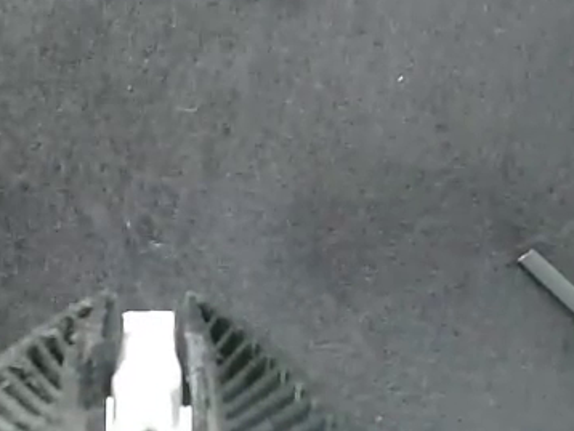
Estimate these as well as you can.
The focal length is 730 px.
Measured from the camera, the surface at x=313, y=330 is 18.5 cm away.
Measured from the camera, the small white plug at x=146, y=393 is 11.4 cm away.
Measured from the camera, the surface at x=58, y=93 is 17.4 cm away.
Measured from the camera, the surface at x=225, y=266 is 18.2 cm away.
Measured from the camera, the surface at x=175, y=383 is 11.7 cm away.
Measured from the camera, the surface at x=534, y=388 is 19.2 cm away.
